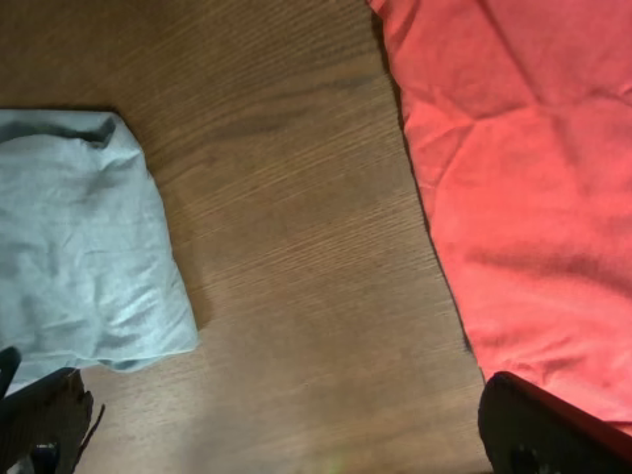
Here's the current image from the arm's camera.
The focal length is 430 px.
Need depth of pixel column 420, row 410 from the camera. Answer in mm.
I'd estimate 324 mm.
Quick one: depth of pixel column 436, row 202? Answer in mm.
Pixel column 436, row 202 sits about 250 mm away.
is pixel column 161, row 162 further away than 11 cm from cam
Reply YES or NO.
YES
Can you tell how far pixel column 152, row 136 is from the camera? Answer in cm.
Estimated at 25.0 cm.
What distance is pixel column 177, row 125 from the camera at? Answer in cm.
Estimated at 24.6 cm.
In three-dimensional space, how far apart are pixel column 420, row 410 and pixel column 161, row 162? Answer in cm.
Just about 25.5 cm.
